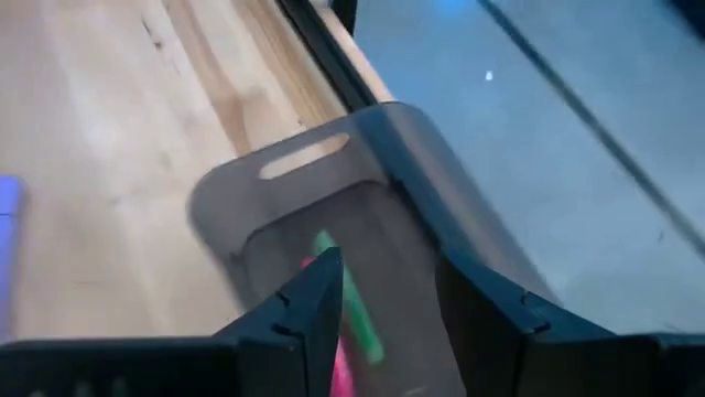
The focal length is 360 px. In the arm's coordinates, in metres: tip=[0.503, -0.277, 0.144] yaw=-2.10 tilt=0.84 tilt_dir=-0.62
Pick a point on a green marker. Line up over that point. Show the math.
Green marker: at (355, 312)
Going straight down, the gripper lands at: (356, 323)
Gap right in the picture ≈ -0.001 m
Gap up in the picture ≈ 0.006 m
Picture right, in the arm's axes = (cos(yaw), sin(yaw)) = (cos(-2.10), sin(-2.10)) = (-0.505, -0.863)
Picture up, in the arm's axes = (-sin(yaw), cos(yaw)) = (0.863, -0.505)
Move = gap right × picture right + gap up × picture up = -0.001 × (-0.505, -0.863) + 0.006 × (0.863, -0.505) = (0.006, -0.002) m
Goal = tip + move = (0.503, -0.277) + (0.006, -0.002) = (0.509, -0.279) m
Length of the move = √(0.006² + (-0.002)²) = 0.006 m
Lined up already (within 0.02 m)? 0.006 < 0.02, so yes
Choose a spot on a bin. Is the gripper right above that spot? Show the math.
Bin: at (332, 156)
Going straight down, the gripper lands at: (356, 323)
Gap right in the picture ≈ -0.020 m
Gap up in the picture ≈ 0.124 m
Picture right, in the arm's axes = (cos(yaw), sin(yaw)) = (cos(-2.10), sin(-2.10)) = (-0.505, -0.863)
Picture up, in the arm's axes = (-sin(yaw), cos(yaw)) = (0.863, -0.505)
Move = gap right × picture right + gap up × picture up = -0.020 × (-0.505, -0.863) + 0.124 × (0.863, -0.505) = (0.117, -0.045) m
Goal = tip + move = (0.503, -0.277) + (0.117, -0.045) = (0.620, -0.322) m
Length of the move = √(0.117² + (-0.045)²) = 0.125 m
Lined up (within 0.02 m)? 0.125 ≥ 0.02, so no
